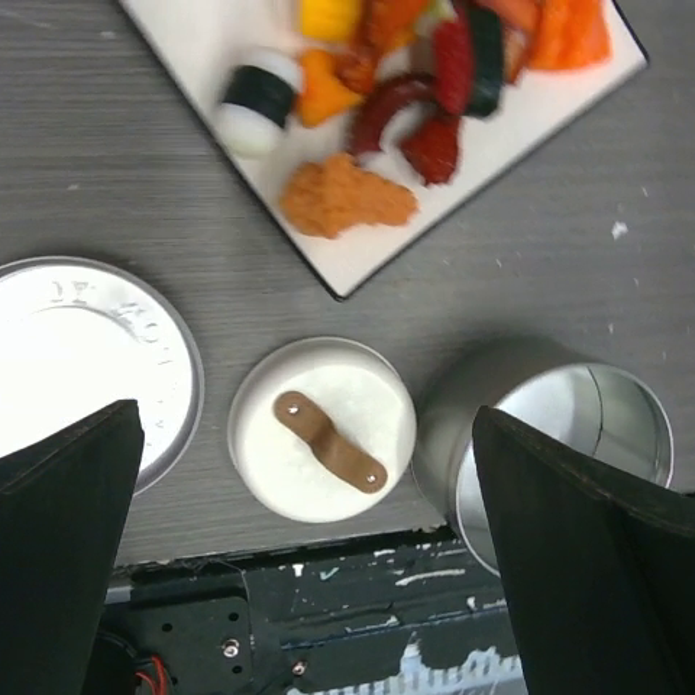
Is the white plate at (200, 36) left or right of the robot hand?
Left.
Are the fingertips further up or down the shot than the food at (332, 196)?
In the shot, the fingertips appear further down.
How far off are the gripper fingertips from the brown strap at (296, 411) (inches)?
About 6.2 inches from the brown strap at (296, 411).
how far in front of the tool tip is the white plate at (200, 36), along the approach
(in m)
About 0.197 metres, forward only.
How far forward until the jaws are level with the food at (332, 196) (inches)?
About 5.3 inches along the axis.
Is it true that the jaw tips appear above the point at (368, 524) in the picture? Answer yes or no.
Yes.
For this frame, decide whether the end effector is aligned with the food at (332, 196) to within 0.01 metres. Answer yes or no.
No.
